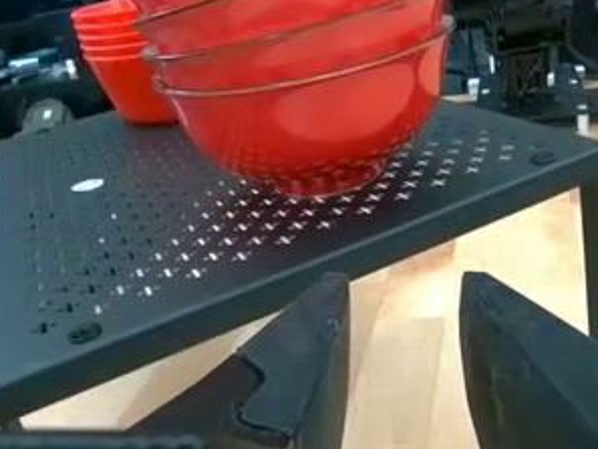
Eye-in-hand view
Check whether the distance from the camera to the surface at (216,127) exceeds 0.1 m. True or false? true
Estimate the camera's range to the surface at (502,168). 0.245 m from the camera.
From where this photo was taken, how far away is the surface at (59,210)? Looks like 0.304 m.
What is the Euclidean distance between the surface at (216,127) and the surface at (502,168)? ~0.109 m
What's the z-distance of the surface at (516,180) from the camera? It's about 0.233 m away.
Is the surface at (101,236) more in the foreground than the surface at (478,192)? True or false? false
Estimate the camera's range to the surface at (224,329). Estimated at 0.207 m.
